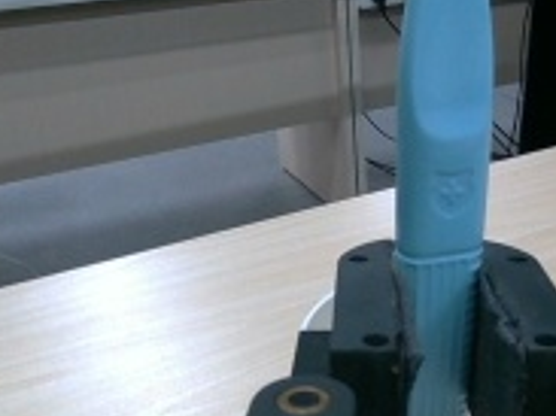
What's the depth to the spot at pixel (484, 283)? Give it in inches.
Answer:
3.5 in.
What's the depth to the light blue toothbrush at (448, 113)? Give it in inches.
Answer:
3.2 in.
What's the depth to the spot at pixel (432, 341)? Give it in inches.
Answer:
3.6 in.
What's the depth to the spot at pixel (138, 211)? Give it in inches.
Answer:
86.2 in.
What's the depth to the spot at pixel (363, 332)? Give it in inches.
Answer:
3.1 in.
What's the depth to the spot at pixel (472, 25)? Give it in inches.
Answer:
3.1 in.
